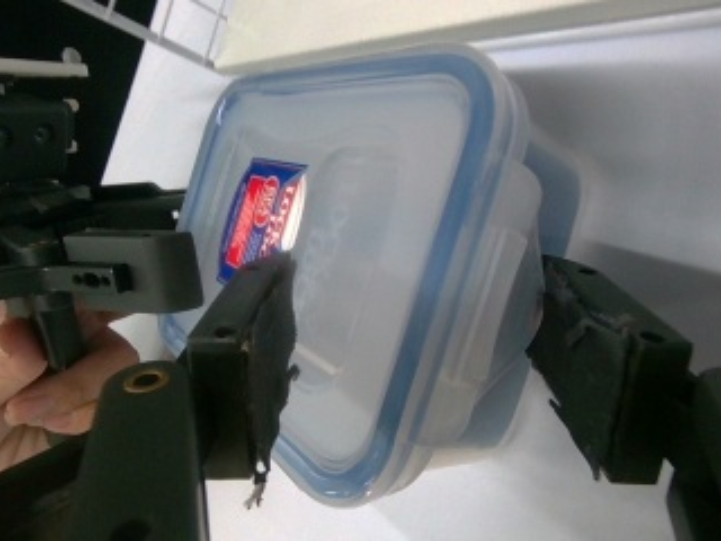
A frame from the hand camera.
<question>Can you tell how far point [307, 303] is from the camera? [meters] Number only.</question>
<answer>0.088</answer>
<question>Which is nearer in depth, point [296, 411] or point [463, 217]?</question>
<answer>point [463, 217]</answer>
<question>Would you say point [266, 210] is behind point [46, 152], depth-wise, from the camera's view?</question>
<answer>No.</answer>
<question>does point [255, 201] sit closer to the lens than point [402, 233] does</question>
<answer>No.</answer>
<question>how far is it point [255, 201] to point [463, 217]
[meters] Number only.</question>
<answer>0.064</answer>
